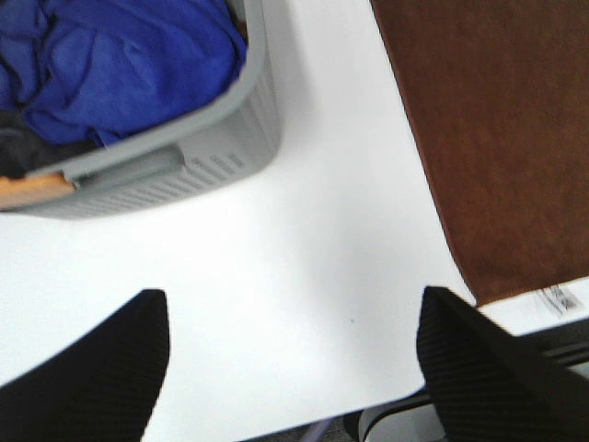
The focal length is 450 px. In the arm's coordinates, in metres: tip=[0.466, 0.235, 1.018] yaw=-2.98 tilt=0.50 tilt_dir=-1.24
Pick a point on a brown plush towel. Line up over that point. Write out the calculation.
Brown plush towel: at (491, 73)
Spot straight below the gripper: (314, 278)
Offset right in the picture: about 0.162 m
Offset up in the picture: about 0.190 m
Picture right, in the arm's axes = (cos(yaw), sin(yaw)) = (cos(-2.98), sin(-2.98)) = (-0.987, -0.161)
Picture up, in the arm's axes = (-sin(yaw), cos(yaw)) = (0.161, -0.987)
Move = offset right * picture right + offset up * picture up = 0.162 * (-0.987, -0.161) + 0.190 * (0.161, -0.987) = (-0.129, -0.214) m
Target = tip + move = (0.466, 0.235) + (-0.129, -0.214) = (0.337, 0.021) m
Distance to move = sqrt((-0.129)^2 + (-0.214)^2) = 0.250 m
Lined up before the move (within 0.02 m)? 0.250 >= 0.02, so no
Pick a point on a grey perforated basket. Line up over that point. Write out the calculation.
Grey perforated basket: at (199, 152)
Spot straight below the gripper: (314, 278)
Offset right in the picture: about -0.069 m
Offset up in the picture: about 0.081 m
Picture right, in the arm's axes = (cos(yaw), sin(yaw)) = (cos(-2.98), sin(-2.98)) = (-0.987, -0.161)
Picture up, in the arm's axes = (-sin(yaw), cos(yaw)) = (0.161, -0.987)
Move = offset right * picture right + offset up * picture up = -0.069 * (-0.987, -0.161) + 0.081 * (0.161, -0.987) = (0.081, -0.069) m
Target = tip + move = (0.466, 0.235) + (0.081, -0.069) = (0.547, 0.166) m
Distance to move = sqrt(0.081^2 + (-0.069)^2) = 0.106 m
Lined up before the move (within 0.02 m)? 0.106 >= 0.02, so no
